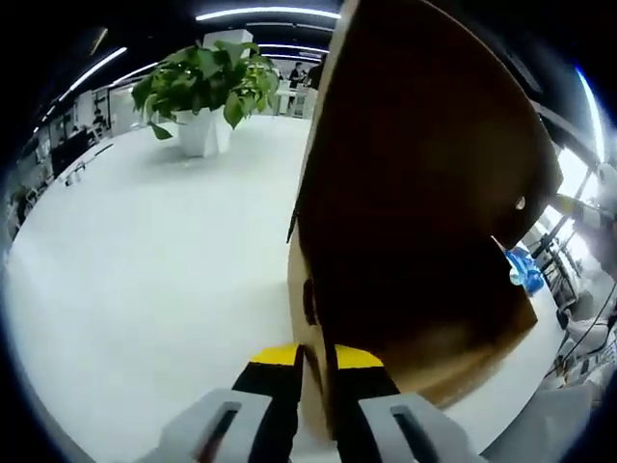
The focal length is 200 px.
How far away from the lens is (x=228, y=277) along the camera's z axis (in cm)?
20.8

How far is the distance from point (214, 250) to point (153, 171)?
33.4cm

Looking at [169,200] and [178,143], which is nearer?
[169,200]

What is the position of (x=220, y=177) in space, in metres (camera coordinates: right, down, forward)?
(-0.189, -0.144, 0.345)

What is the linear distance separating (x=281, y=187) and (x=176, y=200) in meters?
0.190

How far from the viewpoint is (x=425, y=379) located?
141mm

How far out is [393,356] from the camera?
0.524ft

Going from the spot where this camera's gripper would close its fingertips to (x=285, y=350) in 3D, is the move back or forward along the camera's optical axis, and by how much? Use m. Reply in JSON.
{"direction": "back", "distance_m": 0.031}

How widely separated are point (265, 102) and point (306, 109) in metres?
2.302

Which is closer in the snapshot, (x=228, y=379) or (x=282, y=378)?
(x=282, y=378)

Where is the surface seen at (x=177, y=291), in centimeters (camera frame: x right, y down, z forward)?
(-15.2, 4.4, 18.0)

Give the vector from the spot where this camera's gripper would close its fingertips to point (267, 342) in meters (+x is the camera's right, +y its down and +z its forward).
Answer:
(-0.043, 0.034, 0.046)

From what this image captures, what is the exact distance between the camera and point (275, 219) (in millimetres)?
288

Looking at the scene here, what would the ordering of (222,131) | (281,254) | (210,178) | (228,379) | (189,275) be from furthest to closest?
(222,131), (210,178), (281,254), (189,275), (228,379)

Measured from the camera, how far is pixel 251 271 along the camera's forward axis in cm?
22.0

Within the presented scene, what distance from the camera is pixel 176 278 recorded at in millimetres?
190

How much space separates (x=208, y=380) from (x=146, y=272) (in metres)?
0.152

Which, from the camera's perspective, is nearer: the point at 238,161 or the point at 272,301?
the point at 272,301

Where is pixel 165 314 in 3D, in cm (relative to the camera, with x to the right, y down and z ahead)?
(-15.7, 6.6, 15.9)

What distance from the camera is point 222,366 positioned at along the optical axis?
0.144m

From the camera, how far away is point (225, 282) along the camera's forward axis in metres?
0.203

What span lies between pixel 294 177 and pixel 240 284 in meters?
0.262

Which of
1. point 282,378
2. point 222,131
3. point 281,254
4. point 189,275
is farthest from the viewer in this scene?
point 222,131

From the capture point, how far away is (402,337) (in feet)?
0.565

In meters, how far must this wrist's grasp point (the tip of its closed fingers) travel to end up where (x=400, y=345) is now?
0.100

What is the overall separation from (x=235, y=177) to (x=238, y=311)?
27.0cm

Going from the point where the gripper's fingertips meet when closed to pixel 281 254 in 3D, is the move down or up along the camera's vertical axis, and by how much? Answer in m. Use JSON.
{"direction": "up", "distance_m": 0.046}
